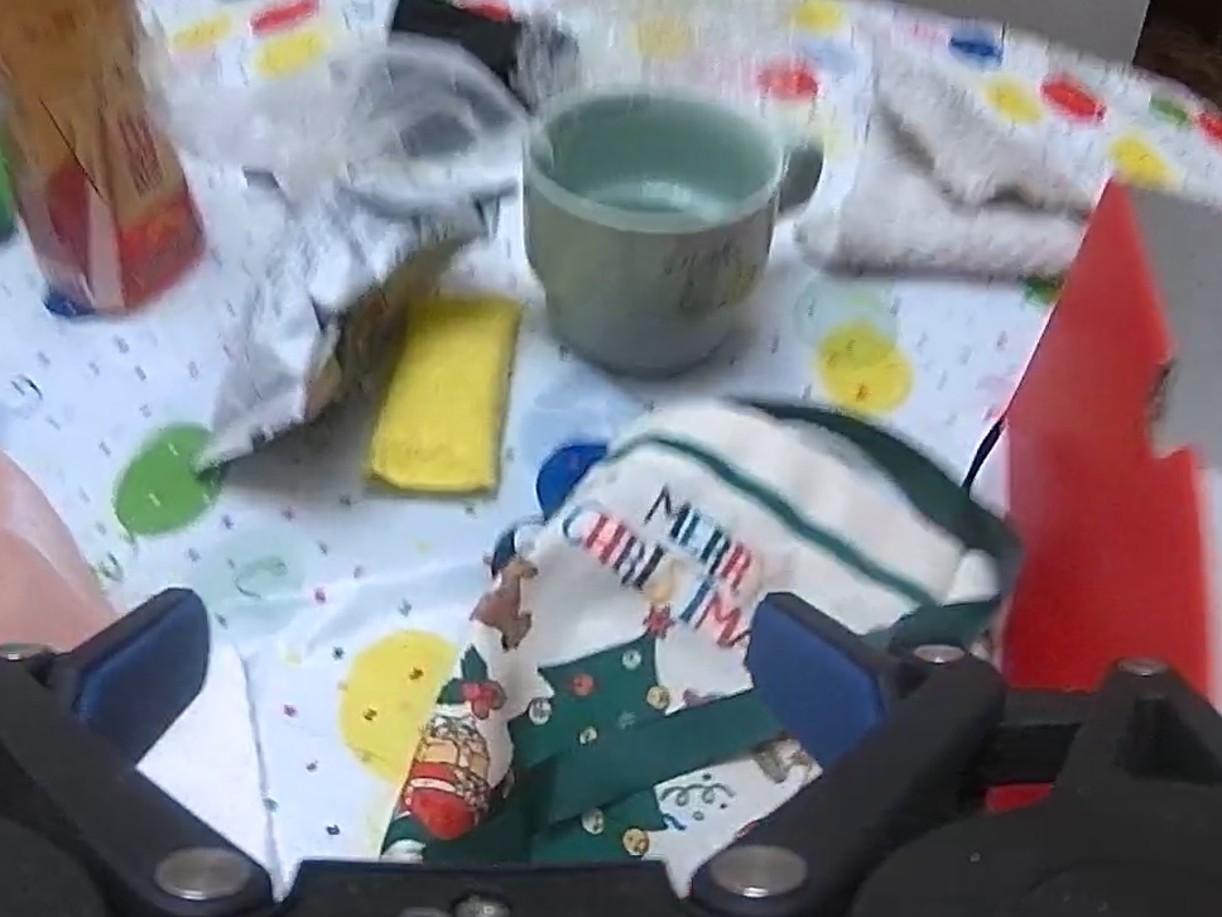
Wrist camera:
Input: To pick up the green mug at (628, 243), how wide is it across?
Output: 3.3 in
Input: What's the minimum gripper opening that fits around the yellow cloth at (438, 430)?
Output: It measures about 1.5 in.
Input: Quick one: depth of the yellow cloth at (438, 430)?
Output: Roughly 11.9 in from the viewpoint.
